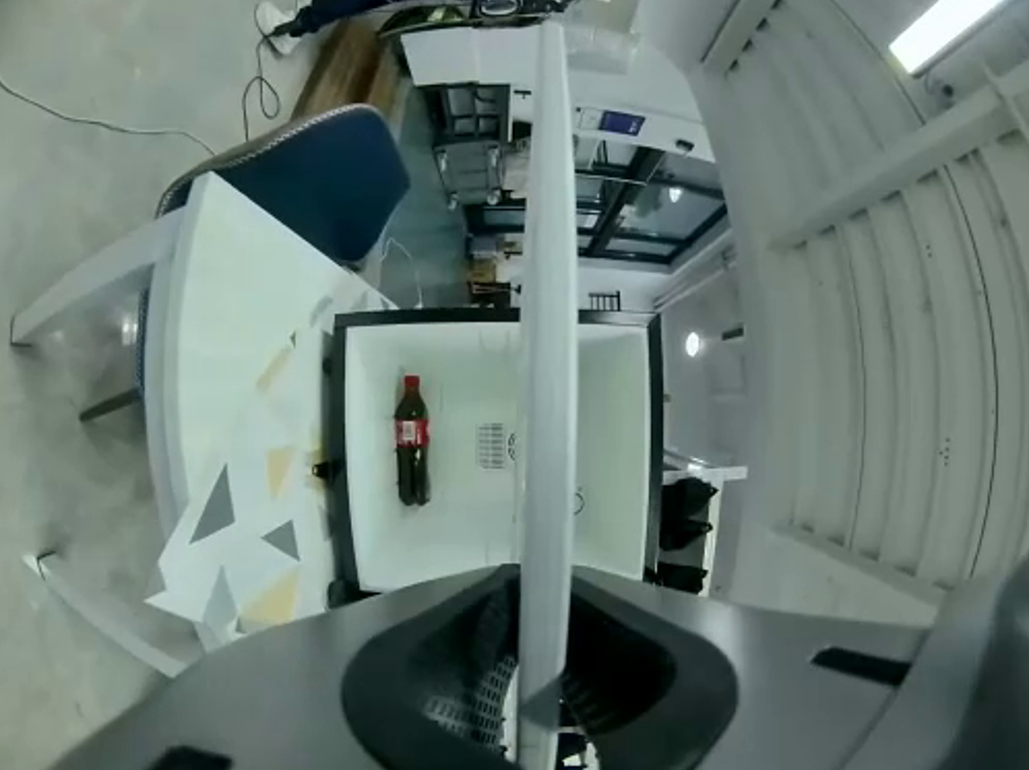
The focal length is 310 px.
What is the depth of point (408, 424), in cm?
52.4
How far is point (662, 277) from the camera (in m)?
5.693
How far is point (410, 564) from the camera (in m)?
0.448
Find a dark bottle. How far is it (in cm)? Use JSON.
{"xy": [412, 413], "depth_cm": 53.0}
